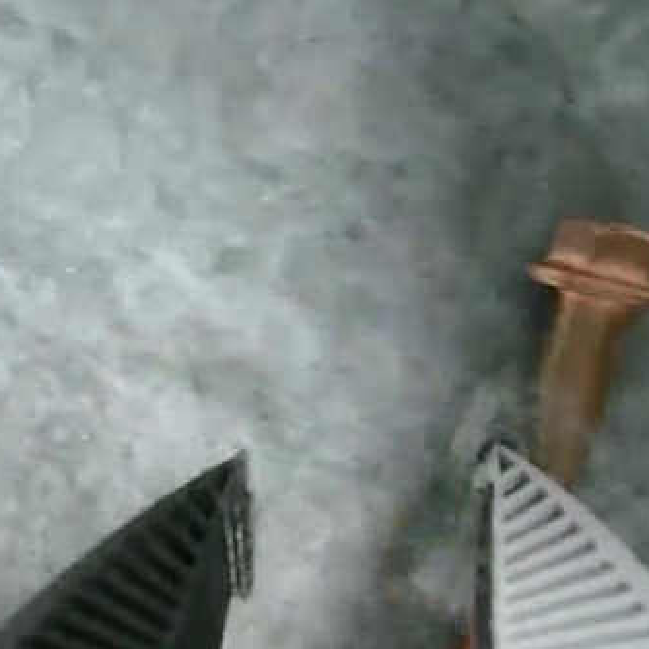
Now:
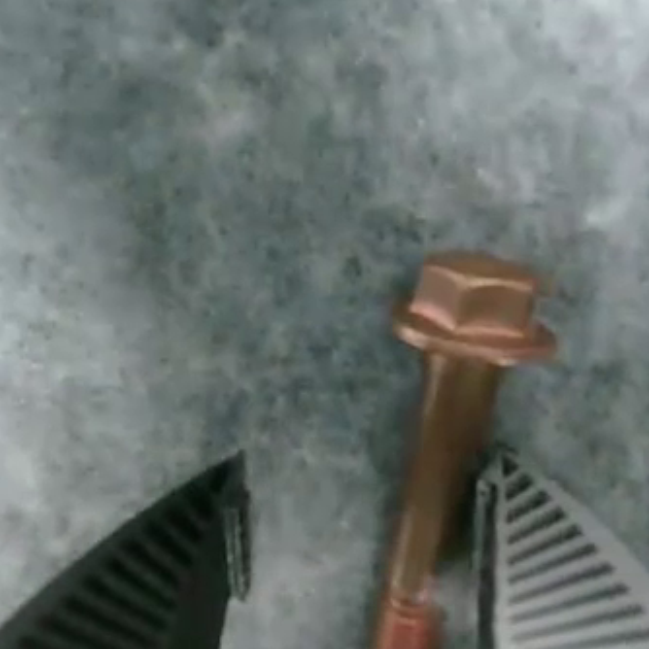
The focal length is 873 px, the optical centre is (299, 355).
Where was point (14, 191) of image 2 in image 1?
[365, 105]
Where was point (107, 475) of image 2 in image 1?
[345, 385]
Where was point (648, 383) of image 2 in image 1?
out of view
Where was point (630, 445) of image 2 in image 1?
out of view
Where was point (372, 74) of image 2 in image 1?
out of view
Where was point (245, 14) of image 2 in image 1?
[644, 13]
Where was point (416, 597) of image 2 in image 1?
hidden
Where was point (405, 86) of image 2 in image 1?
out of view
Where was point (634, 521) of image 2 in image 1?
out of view
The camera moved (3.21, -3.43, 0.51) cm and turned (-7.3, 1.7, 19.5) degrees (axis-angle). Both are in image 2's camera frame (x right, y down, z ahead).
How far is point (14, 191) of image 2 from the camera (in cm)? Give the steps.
In image 1: (365, 105)
Lens distortion: small
With the camera's turn undone = (365, 105) rotated by (7.3, -1.7, -19.5) degrees = (231, -22)
Parallax in x = 231 - 14 = 217 px
Pixels from centre = 231 - 299 = -68 px
Depth = (focal length · move right - pixels from centre · move ahead) / parallax = (873 · 3.21 - (-68) · 0.51) / 217 = (2802.33 - (-34.68)) / 217 = 2837.01 / 217 = 13.1 cm
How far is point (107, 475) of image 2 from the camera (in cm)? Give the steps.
In image 1: (345, 385)
Lens distortion: small
With the camera's turn undone = (345, 385) rotated by (7.3, -1.7, -19.5) degrees = (308, 263)
Parallax in y = 263 - 475 = -212 px
Pixels from centre = 263 - 355 = -92 px
Depth = (focal length · move down - pixels from centre · move ahead) / parallax = (873 · (-3.43) - (-92) · 0.51) / (-212) = (-2994.39 - (-46.92)) / (-212) = -2947.47 / (-212) = 13.9 cm
